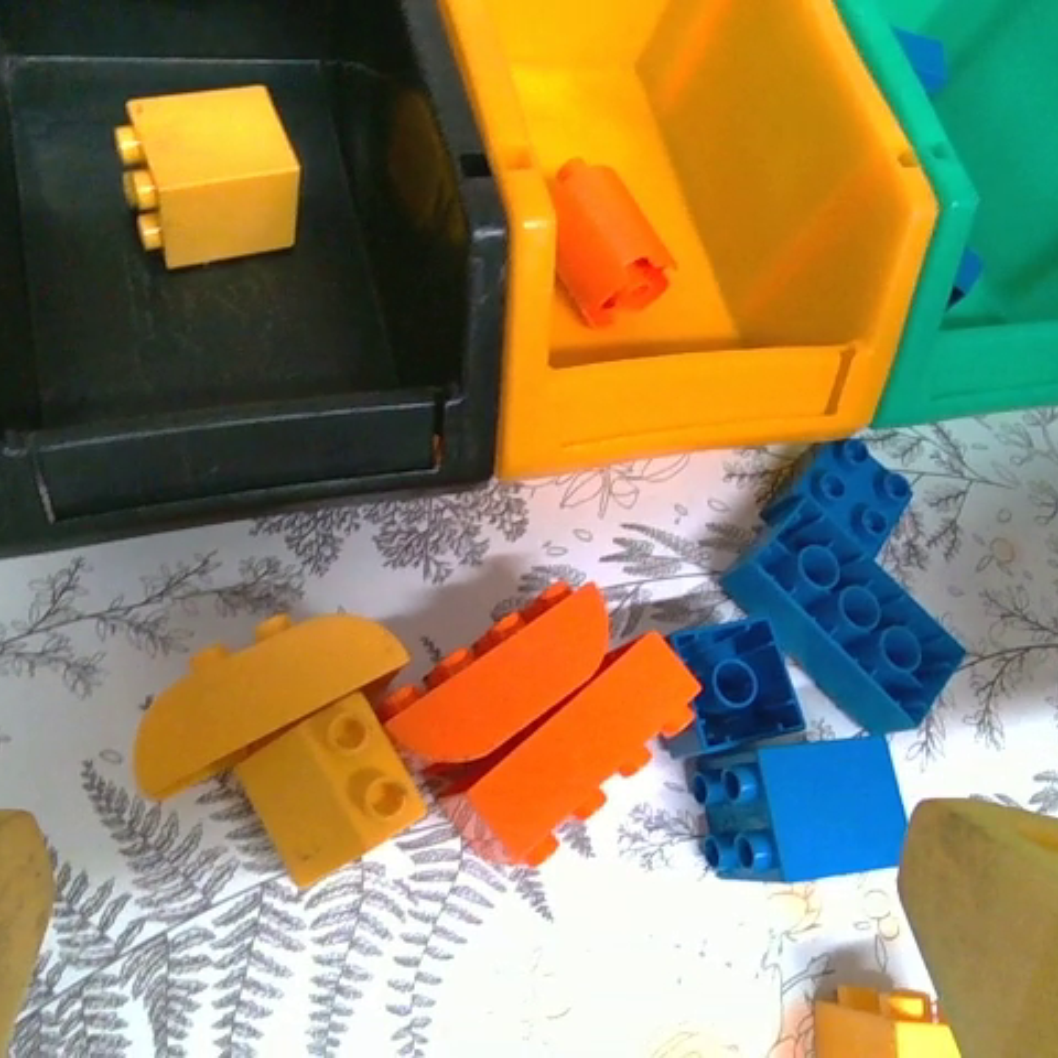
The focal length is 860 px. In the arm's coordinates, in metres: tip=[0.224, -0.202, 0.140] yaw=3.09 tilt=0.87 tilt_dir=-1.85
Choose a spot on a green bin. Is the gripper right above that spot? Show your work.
Green bin: at (1023, 353)
Where the gripper would land: (347, 863)
Gap right in the picture ≈ 0.203 m
Gap up in the picture ≈ 0.147 m
Picture right, in the arm's axes = (cos(yaw), sin(yaw)) = (cos(3.09), sin(3.09)) = (-0.999, 0.052)
Picture up, in the arm's axes = (-sin(yaw), cos(yaw)) = (-0.052, -0.999)
Move = gap right × picture right + gap up × picture up = 0.203 × (-0.999, 0.052) + 0.147 × (-0.052, -0.999) = (-0.210, -0.136) m
New position = tip + move = (0.224, -0.202) + (-0.210, -0.136) = (0.014, -0.338) m
Length of the move = √((-0.210)² + (-0.136)²) = 0.250 m
Lined up (within 0.02 m)? 0.250 ≥ 0.02, so no
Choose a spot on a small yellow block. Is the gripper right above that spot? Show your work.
Small yellow block: at (329, 796)
Where the gripper would land: (347, 863)
Gap right in the picture ≈ -0.005 m
Gap up in the picture ≈ 0.013 m
Picture right, in the arm's axes = (cos(yaw), sin(yaw)) = (cos(3.09), sin(3.09)) = (-0.999, 0.052)
Picture up, in the arm's axes = (-sin(yaw), cos(yaw)) = (-0.052, -0.999)
Move = gap right × picture right + gap up × picture up = -0.005 × (-0.999, 0.052) + 0.013 × (-0.052, -0.999) = (0.004, -0.013) m
New position = tip + move = (0.224, -0.202) + (0.004, -0.013) = (0.228, -0.215) m
Length of the move = √(0.004² + (-0.013)²) = 0.014 m
Lined up (within 0.02 m)? 0.014 < 0.02, so yes
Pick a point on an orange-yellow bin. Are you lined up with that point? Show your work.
Orange-yellow bin: at (671, 422)
Where the gripper would land: (347, 863)
Gap right in the picture ≈ 0.081 m
Gap up in the picture ≈ 0.110 m
Picture right, in the arm's axes = (cos(yaw), sin(yaw)) = (cos(3.09), sin(3.09)) = (-0.999, 0.052)
Picture up, in the arm's axes = (-sin(yaw), cos(yaw)) = (-0.052, -0.999)
Move = gap right × picture right + gap up × picture up = 0.081 × (-0.999, 0.052) + 0.110 × (-0.052, -0.999) = (-0.087, -0.106) m
New position = tip + move = (0.224, -0.202) + (-0.087, -0.106) = (0.137, -0.308) m
Length of the move = √((-0.087)² + (-0.106)²) = 0.137 m
Lined up (within 0.02 m)? 0.137 ≥ 0.02, so no
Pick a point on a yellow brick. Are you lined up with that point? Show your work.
Yellow brick: at (208, 177)
Where the gripper would land: (347, 863)
Gap right in the picture ≈ -0.046 m
Gap up in the picture ≈ 0.168 m
Picture right, in the arm's axes = (cos(yaw), sin(yaw)) = (cos(3.09), sin(3.09)) = (-0.999, 0.052)
Picture up, in the arm's axes = (-sin(yaw), cos(yaw)) = (-0.052, -0.999)
Move = gap right × picture right + gap up × picture up = -0.046 × (-0.999, 0.052) + 0.168 × (-0.052, -0.999) = (0.037, -0.170) m
New position = tip + move = (0.224, -0.202) + (0.037, -0.170) = (0.261, -0.372) m
Length of the move = √(0.037² + (-0.170)²) = 0.174 m
Lined up (within 0.02 m)? 0.174 ≥ 0.02, so no
